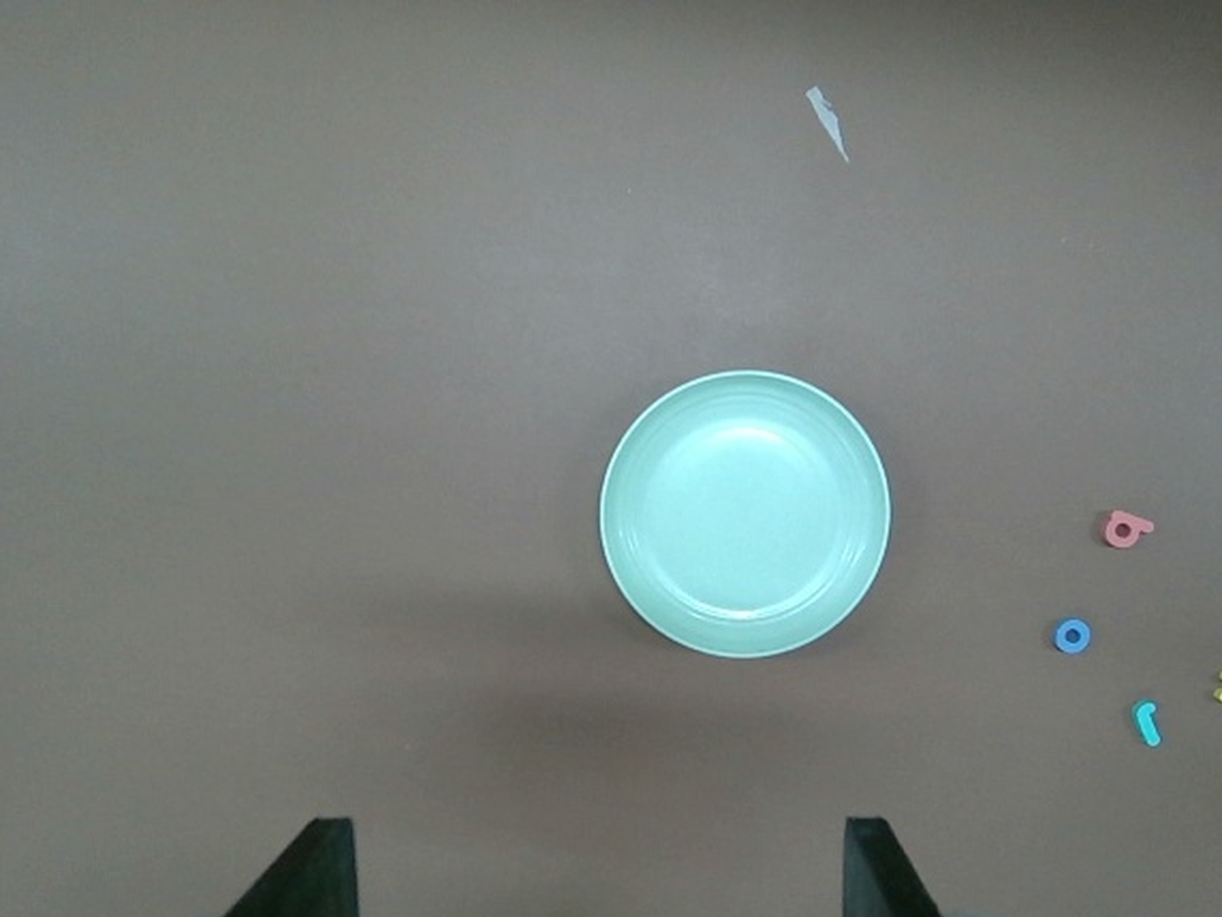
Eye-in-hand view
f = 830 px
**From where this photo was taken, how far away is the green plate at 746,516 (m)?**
0.585 m

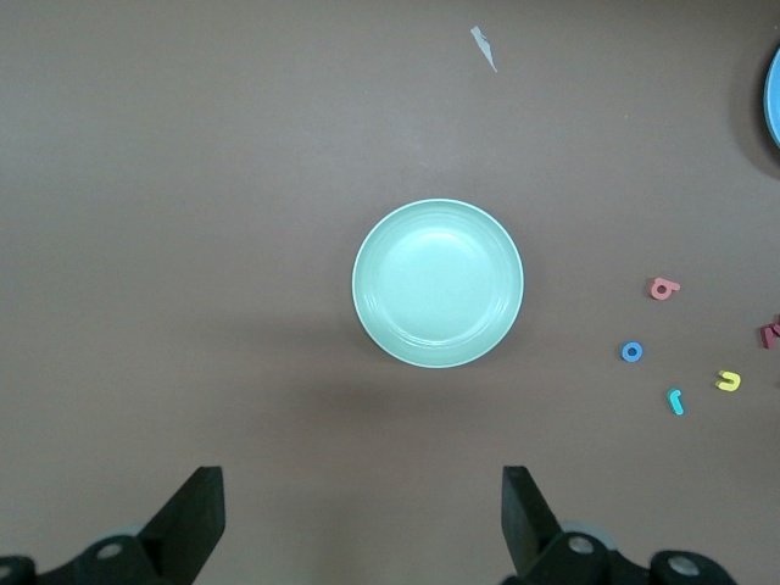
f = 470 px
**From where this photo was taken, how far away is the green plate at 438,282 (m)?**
0.564 m

